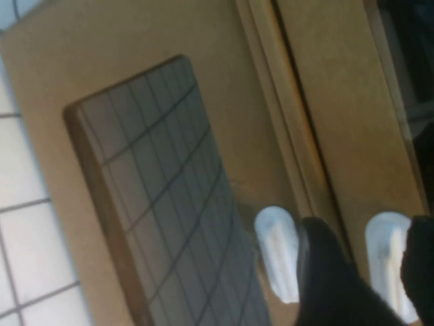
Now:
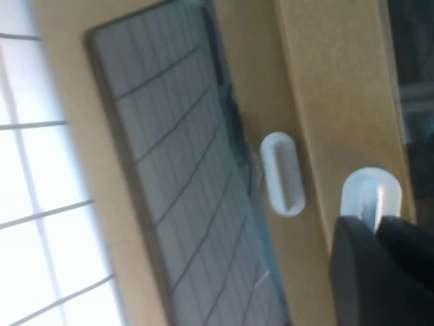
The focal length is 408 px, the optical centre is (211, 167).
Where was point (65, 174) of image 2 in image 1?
[50, 255]
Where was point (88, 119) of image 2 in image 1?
[69, 198]
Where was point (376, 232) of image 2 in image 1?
on the gripper
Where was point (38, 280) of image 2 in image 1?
out of view
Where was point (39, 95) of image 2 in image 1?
[19, 174]
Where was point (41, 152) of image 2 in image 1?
[22, 235]
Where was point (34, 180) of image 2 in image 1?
[15, 267]
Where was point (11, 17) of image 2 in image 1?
out of view
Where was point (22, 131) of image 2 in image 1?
[0, 215]
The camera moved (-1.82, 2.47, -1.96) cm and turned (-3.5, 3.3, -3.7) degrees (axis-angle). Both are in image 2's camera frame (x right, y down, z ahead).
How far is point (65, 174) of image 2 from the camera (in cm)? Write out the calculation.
Match in image 1: (50, 255)
Lens distortion: small
With the camera's turn undone = (50, 255) rotated by (3.5, -3.3, 3.7) degrees = (19, 220)
Shift in x = 19 − 65 = -46 px
Pixels from centre = 19 − 211 = -192 px
Depth = (focal length × move right − pixels from centre × move ahead) / shift = (408 × (-1.82) − (-192) × (-1.96)) / (-46) = (-742.56 − 376.32) / (-46) = -1118.88 / (-46) = 24.3 cm
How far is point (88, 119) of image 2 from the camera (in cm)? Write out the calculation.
Match in image 1: (69, 198)
Lens distortion: small
With the camera's turn undone = (69, 198) rotated by (3.5, -3.3, 3.7) degrees = (41, 163)
Shift in x = 41 − 88 = -47 px
Pixels from centre = 41 − 211 = -170 px
Depth = (focal length × move right − pixels from centre × move ahead) / shift = (408 × (-1.82) − (-170) × (-1.96)) / (-47) = (-742.56 − 333.2) / (-47) = -1075.76 / (-47) = 22.9 cm
